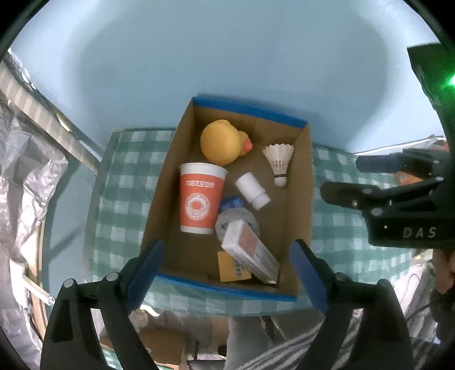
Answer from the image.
Set down on a tray, which would leave more free space on it, the cardboard box located at (285,220) or the paper cup?
=> the paper cup
In the sentence 'the cardboard box located at (285,220) is ___ than the paper cup', which word makes the sentence true, bigger or smaller?
=> bigger
